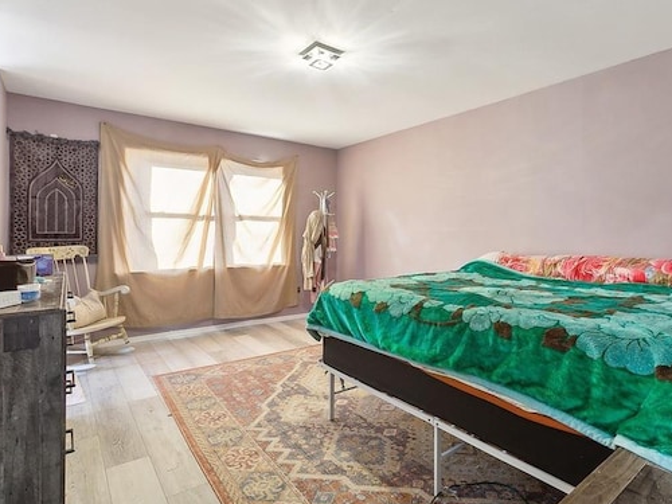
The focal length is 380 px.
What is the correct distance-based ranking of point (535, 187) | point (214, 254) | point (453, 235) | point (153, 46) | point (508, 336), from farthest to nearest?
point (214, 254)
point (453, 235)
point (535, 187)
point (153, 46)
point (508, 336)

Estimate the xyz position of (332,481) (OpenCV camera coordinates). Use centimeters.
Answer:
(-1, 109, 183)

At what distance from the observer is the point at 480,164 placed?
3.55 m

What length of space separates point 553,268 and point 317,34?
2316 mm

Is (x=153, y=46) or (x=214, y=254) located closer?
(x=153, y=46)

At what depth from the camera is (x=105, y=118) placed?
3.90 m

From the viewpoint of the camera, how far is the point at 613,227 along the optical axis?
8.71 ft

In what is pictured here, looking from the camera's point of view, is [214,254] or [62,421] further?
[214,254]

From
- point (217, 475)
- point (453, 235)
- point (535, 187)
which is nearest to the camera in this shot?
point (217, 475)

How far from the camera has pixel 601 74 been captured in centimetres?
269

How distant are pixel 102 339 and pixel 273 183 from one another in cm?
248

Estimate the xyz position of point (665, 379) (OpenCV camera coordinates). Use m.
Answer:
(0.95, 0.37, 1.04)

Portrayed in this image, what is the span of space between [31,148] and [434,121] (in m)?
3.86

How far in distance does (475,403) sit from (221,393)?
1.97 m

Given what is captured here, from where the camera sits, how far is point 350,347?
223 cm

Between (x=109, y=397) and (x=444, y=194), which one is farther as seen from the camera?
(x=444, y=194)

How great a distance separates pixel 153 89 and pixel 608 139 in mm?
3671

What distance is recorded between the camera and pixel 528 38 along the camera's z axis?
227cm

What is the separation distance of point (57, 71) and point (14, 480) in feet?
9.81

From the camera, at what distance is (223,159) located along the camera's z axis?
176 inches

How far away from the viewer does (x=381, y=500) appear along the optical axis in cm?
169

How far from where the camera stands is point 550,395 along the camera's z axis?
1266 mm

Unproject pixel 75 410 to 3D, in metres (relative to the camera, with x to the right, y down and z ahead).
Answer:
(-1.69, 1.04, 2.62)
